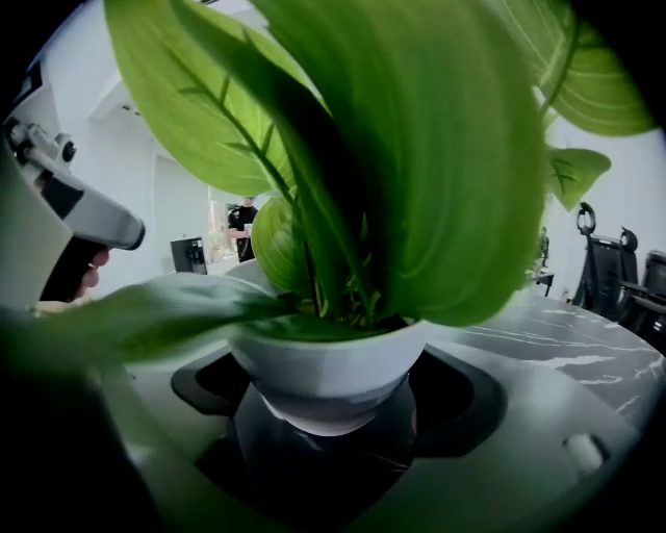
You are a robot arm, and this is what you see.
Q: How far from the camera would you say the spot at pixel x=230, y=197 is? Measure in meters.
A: 4.09 metres
